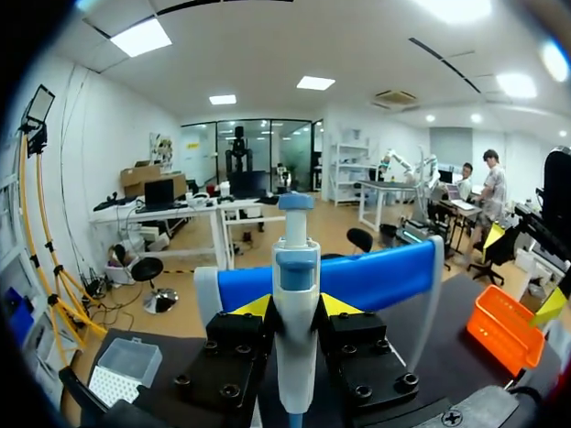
Prompt: Give the depth of point 304,111 relative to the camera.
[1] 2.64 m
[2] 10.79 m
[3] 5.34 m
Response: 3

Prompt: Need depth of the pipette seen at 296,296 from the camera.
[1] 0.34 m
[2] 0.17 m
[3] 0.67 m
[4] 0.09 m
Response: 4

Prompt: How much depth separates point 430,200 from point 222,159?
[1] 1.45 m
[2] 3.08 m
[3] 0.99 m
[4] 2.11 m
Response: 2

Prompt: Give me the range from the camera to point 334,168.
[1] 2.37 m
[2] 4.50 m
Response: 2

